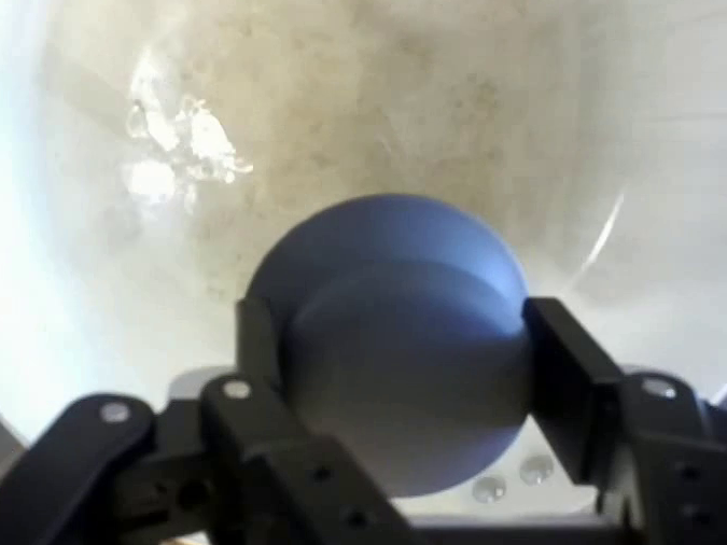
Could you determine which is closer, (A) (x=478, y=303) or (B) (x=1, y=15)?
(A) (x=478, y=303)

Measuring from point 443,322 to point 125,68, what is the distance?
16.5 cm

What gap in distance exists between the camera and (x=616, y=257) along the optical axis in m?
0.296

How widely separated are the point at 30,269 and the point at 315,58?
0.124m

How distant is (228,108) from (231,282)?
0.065 meters

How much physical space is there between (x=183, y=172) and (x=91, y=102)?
0.135 feet

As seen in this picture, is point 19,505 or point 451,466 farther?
point 451,466

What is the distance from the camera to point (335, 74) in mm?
283

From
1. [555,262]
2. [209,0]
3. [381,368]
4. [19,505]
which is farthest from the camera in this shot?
[555,262]

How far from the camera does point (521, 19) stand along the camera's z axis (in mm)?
285

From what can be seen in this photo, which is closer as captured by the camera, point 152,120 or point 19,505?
point 19,505

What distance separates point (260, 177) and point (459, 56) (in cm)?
8.3

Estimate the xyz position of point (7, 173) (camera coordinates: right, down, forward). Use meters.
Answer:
(-0.119, -0.033, 0.251)

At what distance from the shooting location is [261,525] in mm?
98

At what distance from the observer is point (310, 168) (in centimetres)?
29.2

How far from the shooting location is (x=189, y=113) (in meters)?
0.279

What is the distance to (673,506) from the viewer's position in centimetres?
9.5

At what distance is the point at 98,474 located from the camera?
99 mm

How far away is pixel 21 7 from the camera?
24.0 cm

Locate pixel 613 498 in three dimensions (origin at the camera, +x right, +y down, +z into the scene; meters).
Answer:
(0.038, 0.035, 0.130)

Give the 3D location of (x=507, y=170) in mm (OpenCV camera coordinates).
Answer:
(52, -37, 299)

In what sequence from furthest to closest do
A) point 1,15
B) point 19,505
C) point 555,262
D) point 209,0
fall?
point 555,262 > point 209,0 > point 1,15 > point 19,505

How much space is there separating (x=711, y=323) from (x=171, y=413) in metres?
0.207
